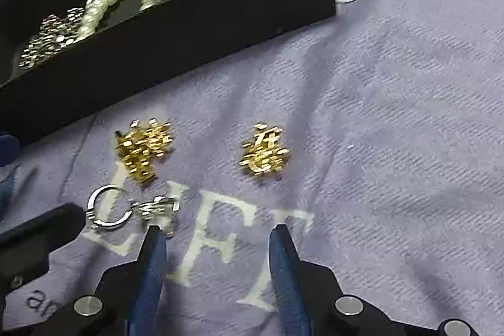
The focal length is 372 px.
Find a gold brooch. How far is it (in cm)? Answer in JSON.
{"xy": [144, 145], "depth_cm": 16.0}
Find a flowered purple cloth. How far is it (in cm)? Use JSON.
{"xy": [487, 86], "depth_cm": 12.3}
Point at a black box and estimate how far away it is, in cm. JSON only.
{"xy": [155, 51], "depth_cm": 16.1}
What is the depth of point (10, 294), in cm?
14.8
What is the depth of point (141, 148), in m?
0.16
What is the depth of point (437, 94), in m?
0.13
